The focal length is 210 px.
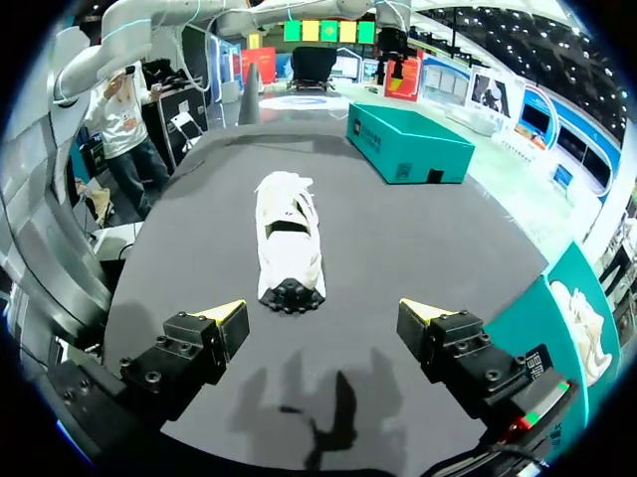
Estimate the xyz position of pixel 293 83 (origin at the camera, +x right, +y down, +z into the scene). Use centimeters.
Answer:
(-93.9, -455.8, 548.2)

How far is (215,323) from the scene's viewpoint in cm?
7.8

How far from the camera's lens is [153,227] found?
360 millimetres

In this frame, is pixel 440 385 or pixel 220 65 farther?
pixel 220 65

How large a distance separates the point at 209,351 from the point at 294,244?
153 millimetres

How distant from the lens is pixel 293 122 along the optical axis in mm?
913

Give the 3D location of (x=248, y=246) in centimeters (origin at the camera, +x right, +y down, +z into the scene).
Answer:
(-12.7, 3.2, 34.4)

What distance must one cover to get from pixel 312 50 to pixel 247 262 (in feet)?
23.237

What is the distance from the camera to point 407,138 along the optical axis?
17.02 inches

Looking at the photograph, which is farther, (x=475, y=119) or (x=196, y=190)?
(x=475, y=119)

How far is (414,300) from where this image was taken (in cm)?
28.1

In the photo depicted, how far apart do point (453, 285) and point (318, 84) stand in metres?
7.173

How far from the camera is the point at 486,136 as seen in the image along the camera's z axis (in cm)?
430.0

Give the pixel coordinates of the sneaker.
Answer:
(290, 239)

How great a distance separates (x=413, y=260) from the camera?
0.339 meters

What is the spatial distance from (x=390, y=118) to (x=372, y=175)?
0.392 m

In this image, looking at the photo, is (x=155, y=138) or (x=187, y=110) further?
(x=187, y=110)

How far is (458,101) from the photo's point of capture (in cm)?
498.2
